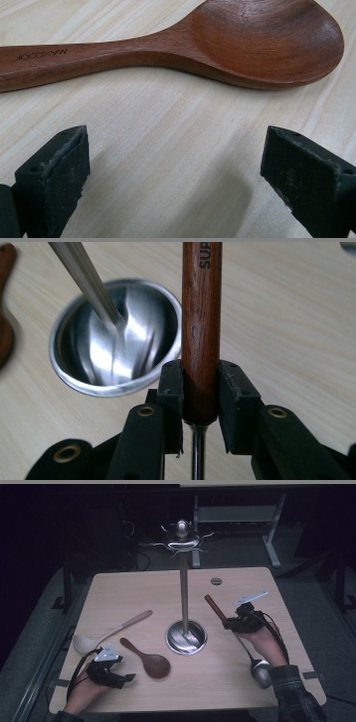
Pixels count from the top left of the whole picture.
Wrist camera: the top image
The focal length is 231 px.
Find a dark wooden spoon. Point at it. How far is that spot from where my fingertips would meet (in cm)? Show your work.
Where the fingertips would meet: at (175, 139), depth ≈ 11.4 cm
Dark wooden spoon: at (154, 47), depth ≈ 12.3 cm
Ahead = object depth − fingertip depth = 12.3 − 11.4 = 0.9 cm
Right of the fingertips ≈ -1.1 cm
Down from the fingertips ≈ -4.9 cm
Distance = √(ahead² + right² + down²) = √(0.9² + (-1.1)² + (-4.9)²) = 5.1 cm
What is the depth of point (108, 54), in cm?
12.1
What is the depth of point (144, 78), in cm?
13.1
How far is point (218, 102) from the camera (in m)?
0.127
